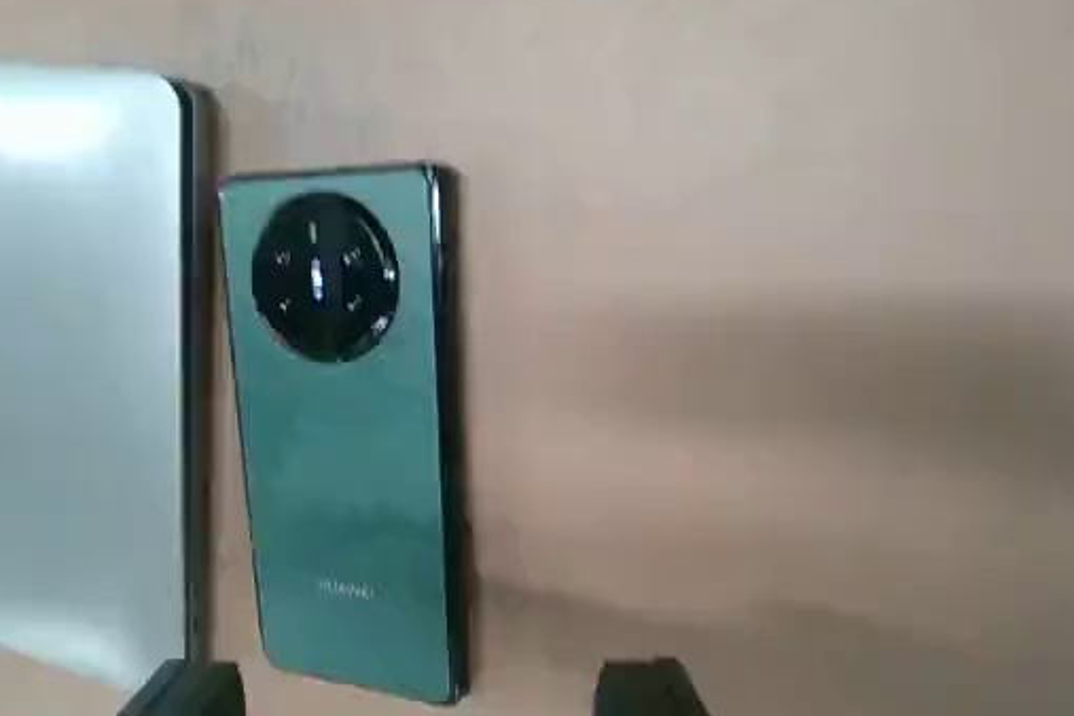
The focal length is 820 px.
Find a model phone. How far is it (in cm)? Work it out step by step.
Location: (348, 426)
Opposite edges: (337, 167), (349, 682)
Apparent size = sqrt((349 - 337)^2 + (682 - 167)^2) = 515 px
True size: about 15.6 cm
Depth = focal length * true size / apparent size = 820 * 15.6 / 515 = 24.8 cm
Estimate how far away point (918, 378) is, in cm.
19.3
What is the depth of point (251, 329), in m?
0.245
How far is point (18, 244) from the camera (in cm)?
27.1
